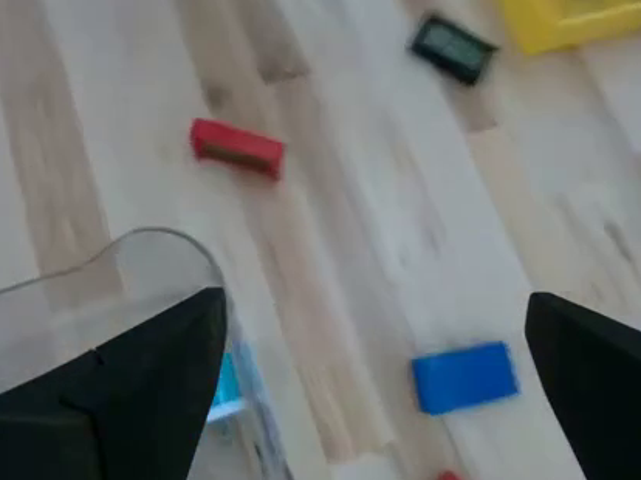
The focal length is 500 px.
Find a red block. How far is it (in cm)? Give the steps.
Position in the image: (237, 146)
Opposite edges: (189, 133), (282, 161)
Size in pixels = √((282 − 189)² + (161 − 133)²) = 97 px
True size ≈ 6.3 cm
Distance = focal length × true size ÷ size in pixels = 500 × 6.3 ÷ 97 = 32.5 cm
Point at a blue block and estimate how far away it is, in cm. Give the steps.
Position in the image: (465, 375)
Opposite edges: (416, 388), (512, 367)
Size in pixels = √((512 − 416)² + (388 − 367)²) = 98 px
True size ≈ 6.4 cm
Distance = focal length × true size ÷ size in pixels = 500 × 6.4 ÷ 98 = 32.7 cm
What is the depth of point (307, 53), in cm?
38.6
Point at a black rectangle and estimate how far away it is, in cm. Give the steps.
Position in the image: (452, 47)
Opposite edges: (416, 30), (485, 68)
Size in pixels = √((485 − 416)² + (68 − 30)²) = 79 px
True size ≈ 6.1 cm
Distance = focal length × true size ÷ size in pixels = 500 × 6.1 ÷ 79 = 38.6 cm
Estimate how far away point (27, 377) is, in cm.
30.1
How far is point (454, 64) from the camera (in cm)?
38.8
